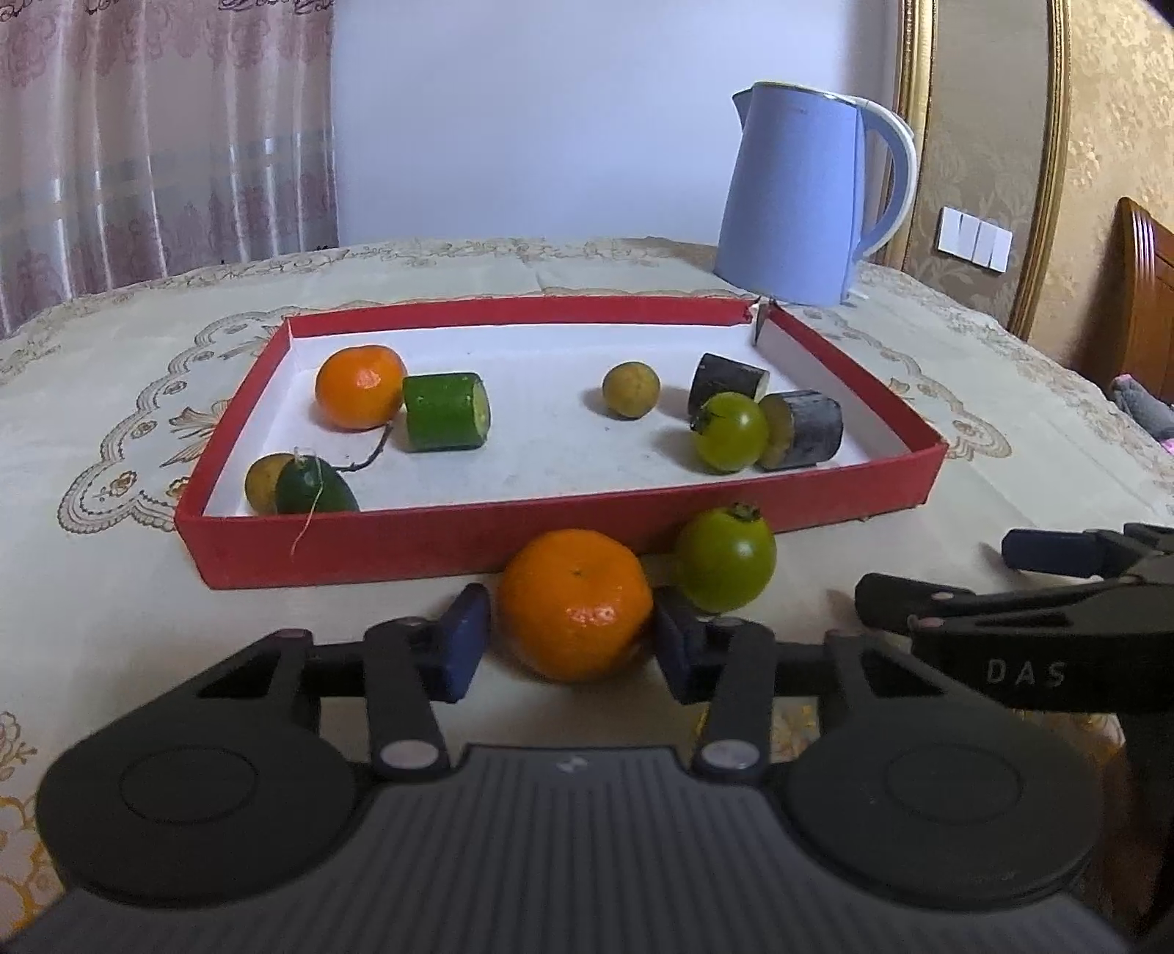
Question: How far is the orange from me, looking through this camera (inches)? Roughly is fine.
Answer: 5 inches

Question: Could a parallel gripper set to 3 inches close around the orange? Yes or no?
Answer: yes

